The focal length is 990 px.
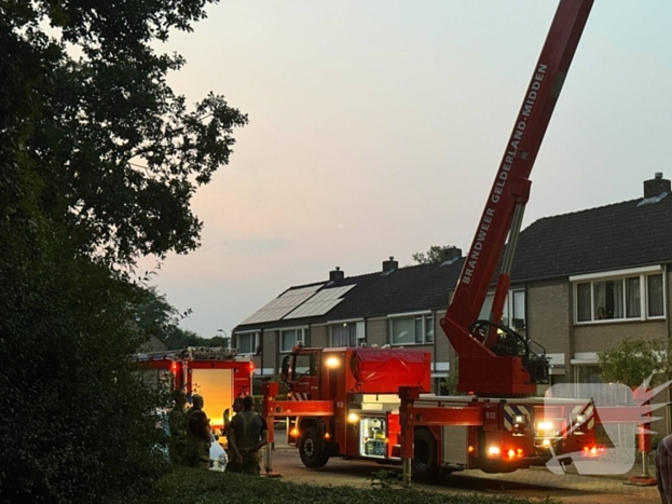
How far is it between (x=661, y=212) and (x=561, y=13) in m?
18.1

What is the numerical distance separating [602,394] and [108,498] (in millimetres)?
20015

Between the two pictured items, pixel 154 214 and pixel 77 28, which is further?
pixel 154 214

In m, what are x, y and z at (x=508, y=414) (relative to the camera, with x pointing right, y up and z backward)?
(2.63, -2.48, -15.16)

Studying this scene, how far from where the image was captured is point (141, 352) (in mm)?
8444

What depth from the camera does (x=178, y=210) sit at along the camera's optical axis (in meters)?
17.4

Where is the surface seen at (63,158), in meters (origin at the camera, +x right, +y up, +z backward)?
(-4.12, 1.42, -15.01)

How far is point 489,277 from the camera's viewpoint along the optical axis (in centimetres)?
1558

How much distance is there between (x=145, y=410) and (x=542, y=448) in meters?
9.33

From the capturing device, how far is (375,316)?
4759 centimetres

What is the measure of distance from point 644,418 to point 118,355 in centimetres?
1191

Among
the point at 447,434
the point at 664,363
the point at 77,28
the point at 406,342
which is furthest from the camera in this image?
the point at 406,342

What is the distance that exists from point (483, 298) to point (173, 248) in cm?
569

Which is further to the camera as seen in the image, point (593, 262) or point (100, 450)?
point (593, 262)

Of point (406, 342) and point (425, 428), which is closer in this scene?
point (425, 428)

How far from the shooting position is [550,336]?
32629 mm

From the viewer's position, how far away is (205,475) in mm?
10741

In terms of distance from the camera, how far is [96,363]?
7058 millimetres

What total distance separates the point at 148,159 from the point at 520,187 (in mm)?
6517

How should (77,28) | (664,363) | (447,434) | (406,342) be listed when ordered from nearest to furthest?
1. (77,28)
2. (447,434)
3. (664,363)
4. (406,342)

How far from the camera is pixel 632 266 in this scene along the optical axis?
97.3ft

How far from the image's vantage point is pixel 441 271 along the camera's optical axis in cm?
4769

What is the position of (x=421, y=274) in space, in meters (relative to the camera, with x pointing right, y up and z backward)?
(4.23, -1.13, -49.38)
